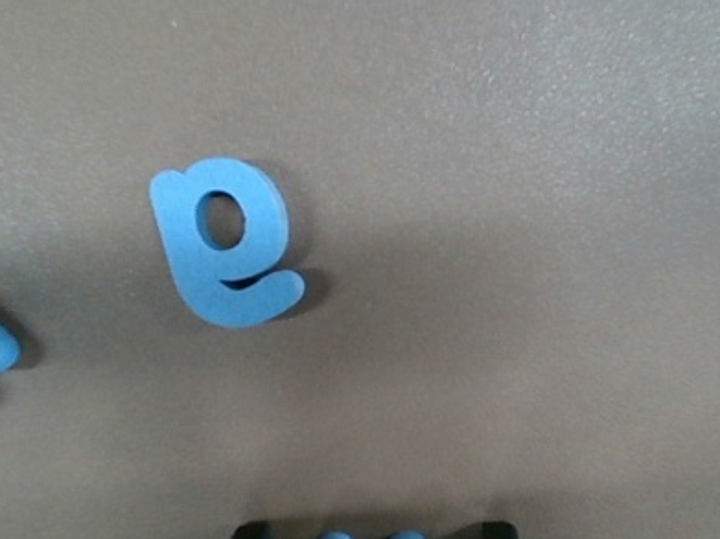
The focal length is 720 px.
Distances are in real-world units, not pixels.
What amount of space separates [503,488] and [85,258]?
99 mm

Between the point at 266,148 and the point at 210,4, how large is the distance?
0.095ft

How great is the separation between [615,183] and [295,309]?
0.07 meters

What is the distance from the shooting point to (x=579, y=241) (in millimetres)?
140

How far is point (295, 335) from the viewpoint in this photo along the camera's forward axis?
14.8cm

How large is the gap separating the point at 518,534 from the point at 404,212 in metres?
0.07

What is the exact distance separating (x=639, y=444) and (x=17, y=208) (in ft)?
0.45

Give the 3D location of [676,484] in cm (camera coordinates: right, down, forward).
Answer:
(6.7, 4.6, 14.3)

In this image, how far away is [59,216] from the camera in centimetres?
15.0

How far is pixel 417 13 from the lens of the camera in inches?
5.47

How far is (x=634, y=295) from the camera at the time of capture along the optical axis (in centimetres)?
14.0

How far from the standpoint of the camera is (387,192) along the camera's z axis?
0.14m

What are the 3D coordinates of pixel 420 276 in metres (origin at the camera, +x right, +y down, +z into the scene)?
(0.012, 0.002, 0.144)

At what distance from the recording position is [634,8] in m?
0.14

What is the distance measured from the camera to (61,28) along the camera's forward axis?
0.15m

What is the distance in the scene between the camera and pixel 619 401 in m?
0.14

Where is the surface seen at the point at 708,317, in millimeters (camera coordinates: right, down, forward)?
(71, 10, 139)
